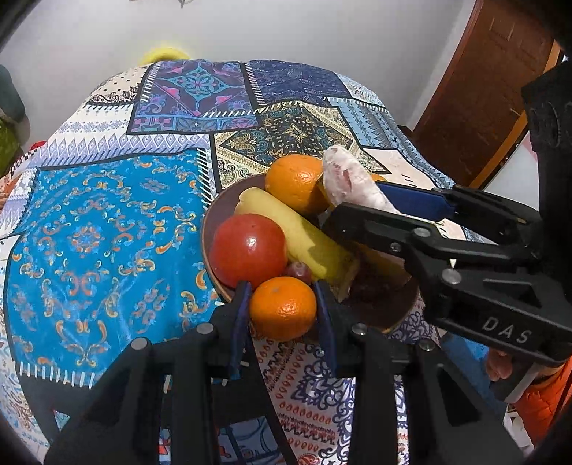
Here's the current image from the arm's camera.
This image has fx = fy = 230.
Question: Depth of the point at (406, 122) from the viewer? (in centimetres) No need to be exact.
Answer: Approximately 181 cm

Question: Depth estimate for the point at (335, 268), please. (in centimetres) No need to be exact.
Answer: Approximately 15 cm

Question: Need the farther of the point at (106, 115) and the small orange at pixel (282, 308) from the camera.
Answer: The point at (106, 115)

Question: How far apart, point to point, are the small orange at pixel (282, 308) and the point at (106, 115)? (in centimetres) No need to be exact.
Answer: Approximately 36 cm

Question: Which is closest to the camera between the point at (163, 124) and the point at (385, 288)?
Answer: The point at (385, 288)

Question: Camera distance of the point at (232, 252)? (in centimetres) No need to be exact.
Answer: Approximately 12 cm

